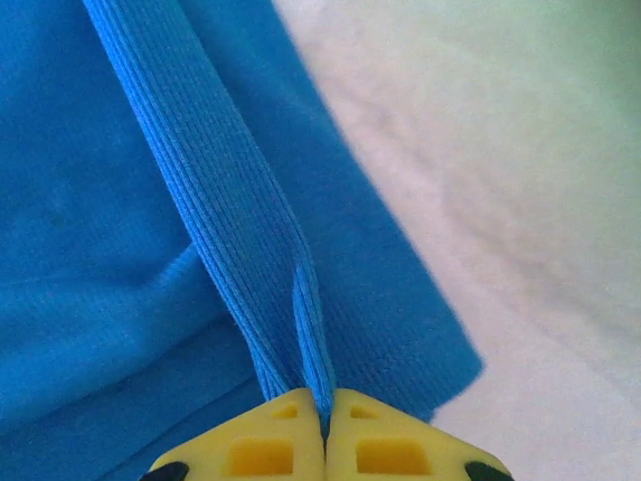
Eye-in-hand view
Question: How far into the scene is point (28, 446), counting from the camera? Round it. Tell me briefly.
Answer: It's roughly 11 cm from the lens.

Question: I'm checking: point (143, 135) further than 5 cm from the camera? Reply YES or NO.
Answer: YES

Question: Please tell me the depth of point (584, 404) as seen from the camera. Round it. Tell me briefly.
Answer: Estimated at 14 cm.

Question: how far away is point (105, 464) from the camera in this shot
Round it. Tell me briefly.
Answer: Point (105, 464) sits about 11 cm away.

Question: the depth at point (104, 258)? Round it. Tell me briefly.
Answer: Approximately 12 cm.

